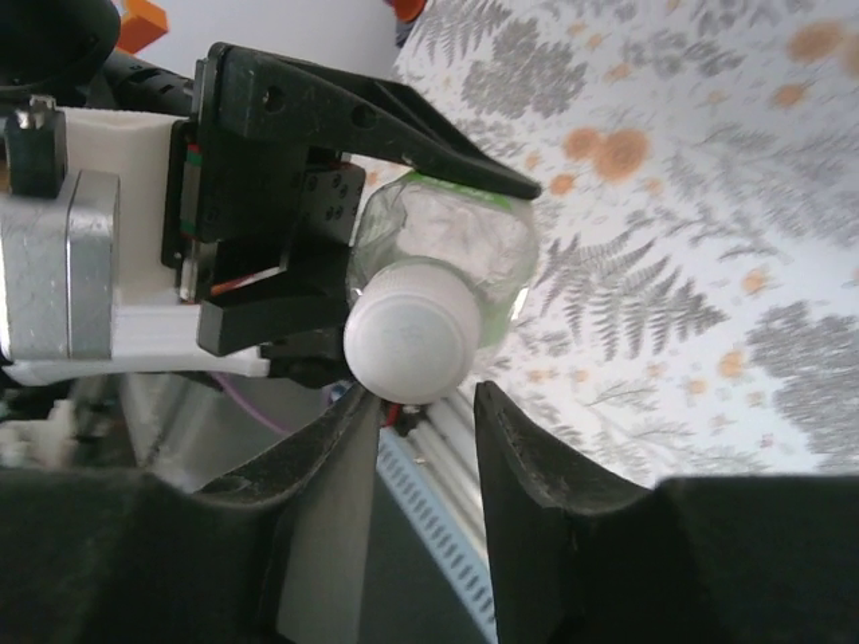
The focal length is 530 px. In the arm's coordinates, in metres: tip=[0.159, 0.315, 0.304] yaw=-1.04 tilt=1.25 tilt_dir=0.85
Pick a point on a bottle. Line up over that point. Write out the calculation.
Bottle: at (458, 231)
Going straight down, the gripper lands at: (723, 429)
Error right in the picture ≈ 0.001 m
Error up in the picture ≈ 0.051 m
Picture right, in the arm's axes = (cos(yaw), sin(yaw)) = (cos(-1.04), sin(-1.04)) = (0.506, -0.862)
Picture up, in the arm's axes = (-sin(yaw), cos(yaw)) = (0.862, 0.506)
Move = error right * picture right + error up * picture up = 0.001 * (0.506, -0.862) + 0.051 * (0.862, 0.506) = (0.044, 0.025) m
New position = tip + move = (0.159, 0.315) + (0.044, 0.025) = (0.203, 0.340) m
Distance to move = sqrt(0.044^2 + 0.025^2) = 0.051 m
Lined up already (within 0.02 m)? 0.051 >= 0.02, so no
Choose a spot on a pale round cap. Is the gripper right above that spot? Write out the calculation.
Pale round cap: at (412, 325)
Going straight down, the gripper lands at: (723, 429)
Error right in the picture ≈ 0.013 m, ignoring height (the point only appears left of the landing spot because of the viewpoint)
Error up in the picture ≈ 0.012 m
Picture right, in the arm's axes = (cos(yaw), sin(yaw)) = (cos(-1.04), sin(-1.04)) = (0.506, -0.862)
Picture up, in the arm's axes = (-sin(yaw), cos(yaw)) = (0.862, 0.506)
Move = error right * picture right + error up * picture up = 0.013 * (0.506, -0.862) + 0.012 * (0.862, 0.506) = (0.017, -0.005) m
New position = tip + move = (0.159, 0.315) + (0.017, -0.005) = (0.176, 0.310) m
Distance to move = sqrt(0.017^2 + (-0.005)^2) = 0.018 m
Lined up (within 0.02 m)? 0.018 < 0.02, so yes
